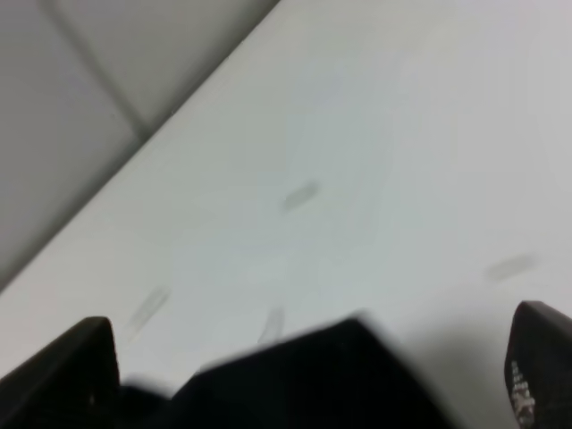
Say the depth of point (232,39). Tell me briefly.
Point (232,39) appears at a camera distance of 655 mm.
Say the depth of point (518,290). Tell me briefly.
Point (518,290) appears at a camera distance of 296 mm.
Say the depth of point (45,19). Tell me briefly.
Point (45,19) appears at a camera distance of 480 mm.
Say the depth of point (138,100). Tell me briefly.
Point (138,100) appears at a camera distance of 572 mm.
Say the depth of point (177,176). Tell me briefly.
Point (177,176) appears at a camera distance of 523 mm.
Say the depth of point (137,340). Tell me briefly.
Point (137,340) appears at a camera distance of 382 mm.
